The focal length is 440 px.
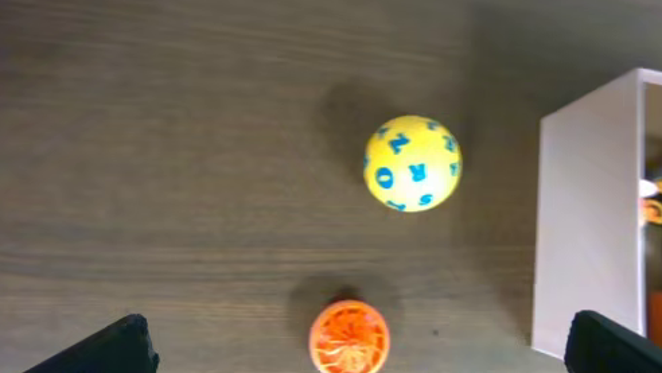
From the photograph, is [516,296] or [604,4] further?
[604,4]

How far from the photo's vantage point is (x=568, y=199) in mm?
304

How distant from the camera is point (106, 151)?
31.5 centimetres

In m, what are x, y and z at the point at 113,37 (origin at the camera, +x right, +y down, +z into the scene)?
(-0.158, -0.109, 0.329)

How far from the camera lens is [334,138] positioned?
33.4 centimetres

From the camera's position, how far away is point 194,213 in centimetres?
31.3

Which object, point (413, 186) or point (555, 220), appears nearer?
point (413, 186)

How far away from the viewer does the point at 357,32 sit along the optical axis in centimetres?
35.2

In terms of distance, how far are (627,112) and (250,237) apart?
0.860ft

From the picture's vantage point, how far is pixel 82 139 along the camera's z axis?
31.4cm

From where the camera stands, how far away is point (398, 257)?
0.323m

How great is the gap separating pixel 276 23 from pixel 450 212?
20.0 cm

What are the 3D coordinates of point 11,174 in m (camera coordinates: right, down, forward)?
(-0.212, -0.008, 0.305)

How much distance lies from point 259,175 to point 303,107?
0.205ft

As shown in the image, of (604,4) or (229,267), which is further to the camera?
(604,4)

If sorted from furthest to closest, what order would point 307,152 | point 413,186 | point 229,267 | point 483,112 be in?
point 483,112
point 307,152
point 229,267
point 413,186

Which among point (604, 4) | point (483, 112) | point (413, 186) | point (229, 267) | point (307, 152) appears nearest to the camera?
point (413, 186)

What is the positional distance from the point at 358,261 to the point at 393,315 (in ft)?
0.152

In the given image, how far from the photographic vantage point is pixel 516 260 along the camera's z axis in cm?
33.3

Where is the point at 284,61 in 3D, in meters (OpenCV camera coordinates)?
(-0.035, -0.097, 0.340)

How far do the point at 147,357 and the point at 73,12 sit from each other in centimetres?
32.0

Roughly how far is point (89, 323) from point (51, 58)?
0.186 metres

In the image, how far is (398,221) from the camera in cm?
32.8
